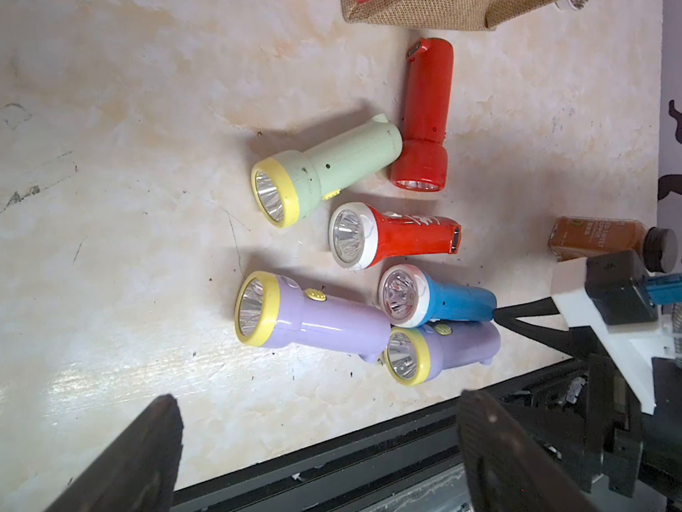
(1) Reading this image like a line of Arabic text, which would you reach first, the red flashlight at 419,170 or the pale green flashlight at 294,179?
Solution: the red flashlight
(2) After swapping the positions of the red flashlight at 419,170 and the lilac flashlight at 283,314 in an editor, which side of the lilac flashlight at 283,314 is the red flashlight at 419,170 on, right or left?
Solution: left
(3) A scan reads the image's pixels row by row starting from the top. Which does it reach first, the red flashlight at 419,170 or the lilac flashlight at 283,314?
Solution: the red flashlight
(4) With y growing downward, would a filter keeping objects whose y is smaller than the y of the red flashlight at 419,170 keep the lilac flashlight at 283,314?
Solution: no
